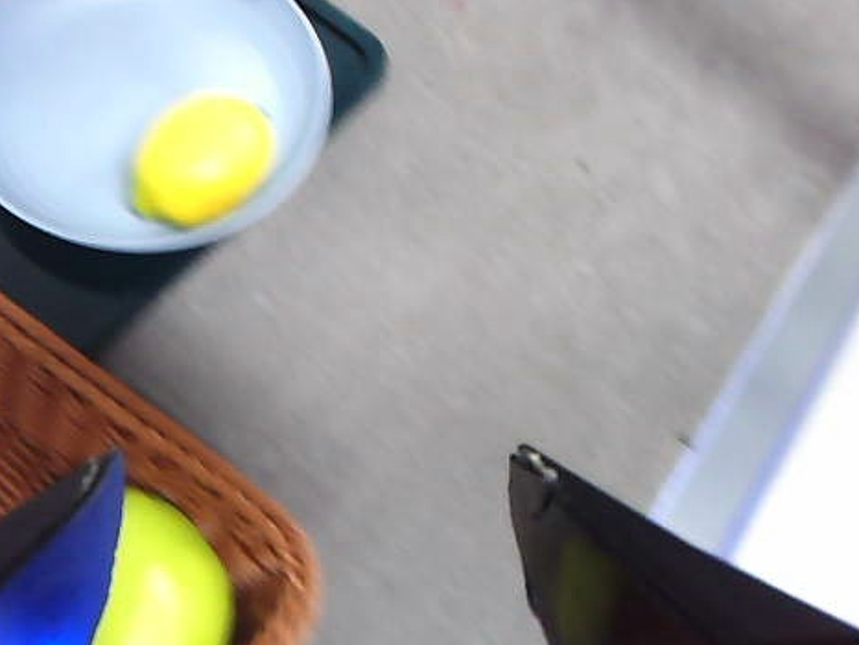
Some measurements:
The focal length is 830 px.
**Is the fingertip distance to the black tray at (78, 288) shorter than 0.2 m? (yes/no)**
no

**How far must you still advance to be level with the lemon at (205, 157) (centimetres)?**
Roughly 29.3 cm ahead of the tips.

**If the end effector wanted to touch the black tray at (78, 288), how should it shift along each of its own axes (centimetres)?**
Move 12.4 cm left, 7.0 cm down and 29.1 cm forward.

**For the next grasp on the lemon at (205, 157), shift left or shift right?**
Left, judging by the image.

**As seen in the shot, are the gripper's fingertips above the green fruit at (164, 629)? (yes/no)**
Yes.

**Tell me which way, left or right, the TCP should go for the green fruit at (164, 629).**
Should be left.

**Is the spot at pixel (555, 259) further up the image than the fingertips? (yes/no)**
Yes.

